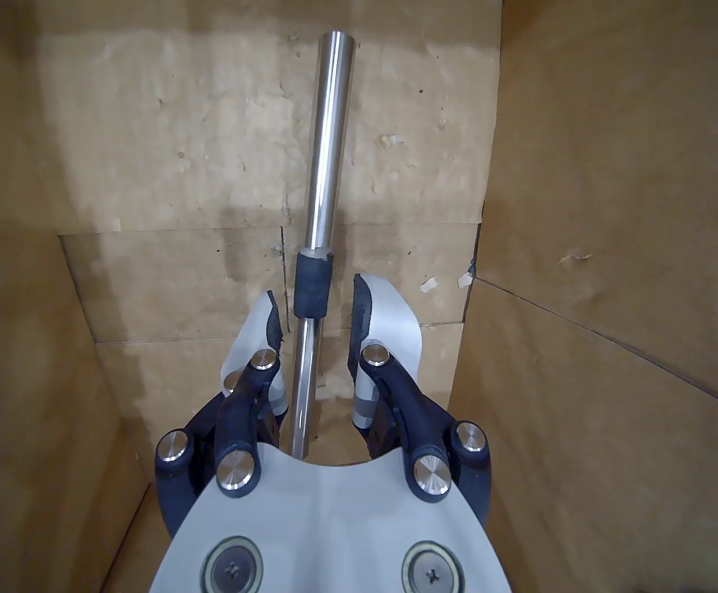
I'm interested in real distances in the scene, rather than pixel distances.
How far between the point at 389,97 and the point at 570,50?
0.247 feet

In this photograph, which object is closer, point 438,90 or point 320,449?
point 438,90

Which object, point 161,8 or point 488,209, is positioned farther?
point 488,209

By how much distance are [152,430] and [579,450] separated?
0.758ft

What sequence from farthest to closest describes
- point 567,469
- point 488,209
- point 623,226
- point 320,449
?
point 320,449, point 488,209, point 567,469, point 623,226

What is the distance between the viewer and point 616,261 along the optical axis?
0.088 m

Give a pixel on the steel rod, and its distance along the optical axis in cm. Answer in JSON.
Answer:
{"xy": [326, 141], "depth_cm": 11.5}

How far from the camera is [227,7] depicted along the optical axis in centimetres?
10.2

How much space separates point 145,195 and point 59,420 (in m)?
0.115

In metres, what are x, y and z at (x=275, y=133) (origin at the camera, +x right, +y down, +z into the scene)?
(-0.031, -0.074, 0.124)

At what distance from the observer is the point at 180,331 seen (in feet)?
0.503

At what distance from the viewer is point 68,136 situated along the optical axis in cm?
11.3

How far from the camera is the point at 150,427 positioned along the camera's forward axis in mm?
171

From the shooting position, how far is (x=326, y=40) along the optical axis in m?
0.102

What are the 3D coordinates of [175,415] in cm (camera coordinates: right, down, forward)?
(-10.4, 7.7, 17.0)

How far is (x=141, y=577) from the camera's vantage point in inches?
5.33

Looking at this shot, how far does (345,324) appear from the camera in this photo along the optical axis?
164mm

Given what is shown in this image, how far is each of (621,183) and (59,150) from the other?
22.9 centimetres
